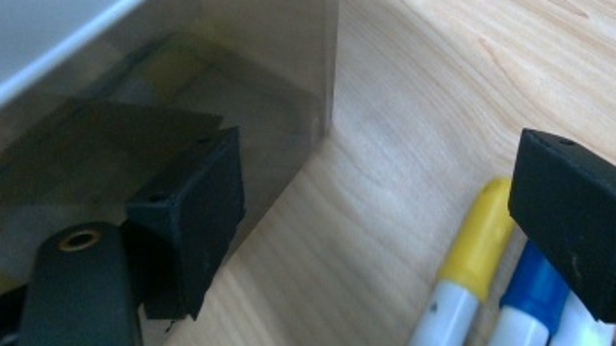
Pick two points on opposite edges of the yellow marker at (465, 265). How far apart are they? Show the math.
Real size ≈ 1.6 cm
Edges: (446, 257), (492, 276)
Size in pixels = √((492 − 446)² + (276 − 257)²) = 50 px
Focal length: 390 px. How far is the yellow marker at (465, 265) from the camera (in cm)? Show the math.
Distance = focal length × real size ÷ size in pixels = 390 × 1.6 ÷ 50 = 12.5 cm
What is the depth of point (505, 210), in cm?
13.7
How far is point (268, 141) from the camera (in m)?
0.118
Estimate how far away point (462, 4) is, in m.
0.221
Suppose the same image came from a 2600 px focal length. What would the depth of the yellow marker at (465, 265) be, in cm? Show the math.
Distance = focal length × real size ÷ size in pixels = 2600 × 1.6 ÷ 50 = 83.2 cm
